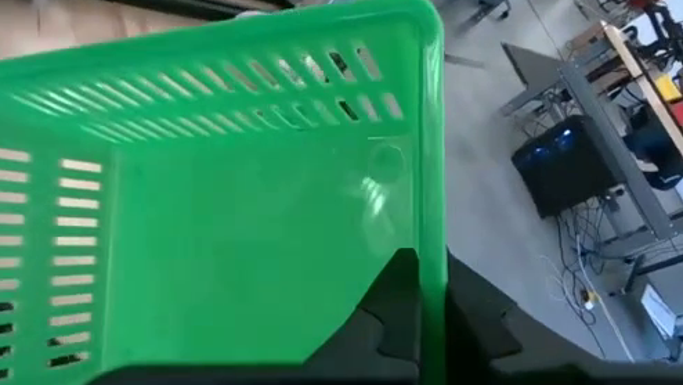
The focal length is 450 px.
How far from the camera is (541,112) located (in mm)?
3378

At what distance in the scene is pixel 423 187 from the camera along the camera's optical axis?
89 millimetres

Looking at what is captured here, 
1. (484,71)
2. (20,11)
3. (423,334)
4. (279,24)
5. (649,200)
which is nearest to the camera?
(423,334)

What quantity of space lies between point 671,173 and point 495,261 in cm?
128.5

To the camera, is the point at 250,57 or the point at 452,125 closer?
the point at 250,57

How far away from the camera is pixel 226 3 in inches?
20.80

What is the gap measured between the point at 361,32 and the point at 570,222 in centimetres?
336.7

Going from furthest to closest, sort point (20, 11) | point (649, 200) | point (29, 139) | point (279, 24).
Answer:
1. point (649, 200)
2. point (20, 11)
3. point (29, 139)
4. point (279, 24)

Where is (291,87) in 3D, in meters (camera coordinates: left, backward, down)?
(0.015, -0.137, -0.032)

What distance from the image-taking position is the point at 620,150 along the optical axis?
251.0 cm

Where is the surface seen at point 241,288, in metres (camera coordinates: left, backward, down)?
(0.038, -0.171, 0.036)

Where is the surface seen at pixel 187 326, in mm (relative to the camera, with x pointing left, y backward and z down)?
(60, -177, 52)

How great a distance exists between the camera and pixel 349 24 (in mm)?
105

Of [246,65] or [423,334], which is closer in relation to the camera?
[423,334]

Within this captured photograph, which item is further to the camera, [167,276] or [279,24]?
[167,276]

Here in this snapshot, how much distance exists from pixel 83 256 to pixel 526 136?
3.425 meters

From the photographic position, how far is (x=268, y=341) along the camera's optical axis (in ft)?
0.542

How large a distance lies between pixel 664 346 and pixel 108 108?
381.8cm

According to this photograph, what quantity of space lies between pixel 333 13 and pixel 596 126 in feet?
9.647

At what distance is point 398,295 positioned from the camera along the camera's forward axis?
0.077 m

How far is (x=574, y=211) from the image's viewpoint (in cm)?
309.7

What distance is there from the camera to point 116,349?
18.7 centimetres

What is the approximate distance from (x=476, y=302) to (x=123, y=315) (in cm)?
16.2
